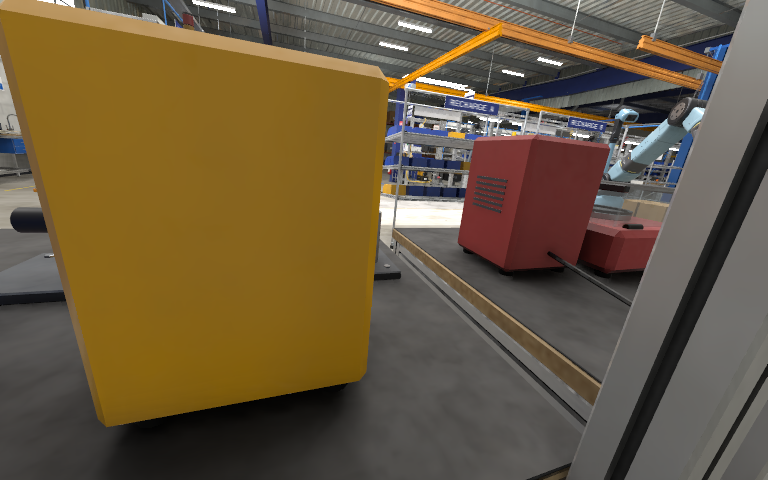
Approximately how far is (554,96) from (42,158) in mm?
18455

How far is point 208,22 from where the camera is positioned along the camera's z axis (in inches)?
478.95

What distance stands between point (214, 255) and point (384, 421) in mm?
175

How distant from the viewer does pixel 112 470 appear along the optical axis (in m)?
0.17

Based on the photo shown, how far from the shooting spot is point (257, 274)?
180mm

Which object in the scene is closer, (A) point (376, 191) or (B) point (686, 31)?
(A) point (376, 191)

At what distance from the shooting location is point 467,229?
615 mm

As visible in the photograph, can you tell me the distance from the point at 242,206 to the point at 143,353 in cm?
11.0

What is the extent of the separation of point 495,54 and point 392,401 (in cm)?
1611.6

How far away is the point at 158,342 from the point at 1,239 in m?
0.63

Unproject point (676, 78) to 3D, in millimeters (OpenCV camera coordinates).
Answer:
(7422, -4098, 7177)

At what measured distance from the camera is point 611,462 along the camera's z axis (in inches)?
6.54

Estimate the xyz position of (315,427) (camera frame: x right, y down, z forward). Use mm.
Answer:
(-51, 140, 211)

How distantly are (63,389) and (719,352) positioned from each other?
0.42 meters

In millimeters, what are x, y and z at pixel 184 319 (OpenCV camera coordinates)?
(-123, 49, 174)

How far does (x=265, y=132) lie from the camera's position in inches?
6.21

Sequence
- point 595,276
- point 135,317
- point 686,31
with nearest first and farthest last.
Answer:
point 135,317 → point 595,276 → point 686,31

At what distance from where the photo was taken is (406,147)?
11.48 metres

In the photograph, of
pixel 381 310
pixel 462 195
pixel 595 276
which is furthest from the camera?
pixel 462 195

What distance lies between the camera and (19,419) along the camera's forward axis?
0.20 m

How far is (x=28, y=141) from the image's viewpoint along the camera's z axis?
13.2cm

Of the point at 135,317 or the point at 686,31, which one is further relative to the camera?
the point at 686,31

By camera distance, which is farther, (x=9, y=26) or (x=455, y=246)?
(x=455, y=246)
